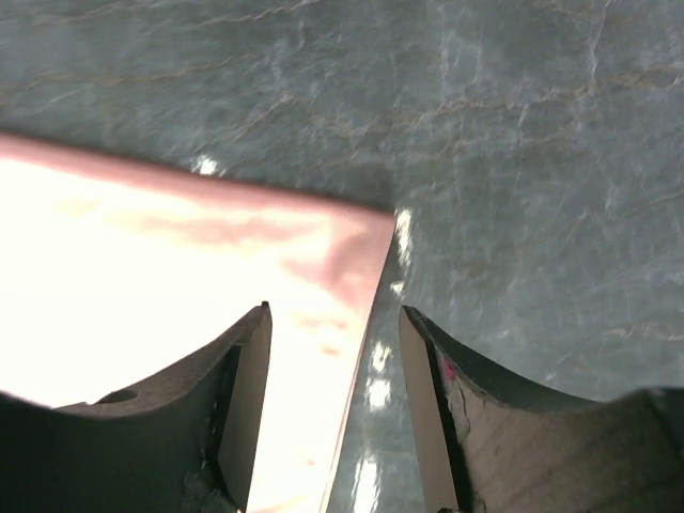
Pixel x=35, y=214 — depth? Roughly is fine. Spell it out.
Eight inches.
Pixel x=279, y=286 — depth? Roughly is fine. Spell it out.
Nine inches.
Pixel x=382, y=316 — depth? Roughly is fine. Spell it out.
Nine inches.
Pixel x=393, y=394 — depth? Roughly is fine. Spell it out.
Nine inches.
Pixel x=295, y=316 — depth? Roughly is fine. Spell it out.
Nine inches.
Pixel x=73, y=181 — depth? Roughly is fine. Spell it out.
Eight inches.
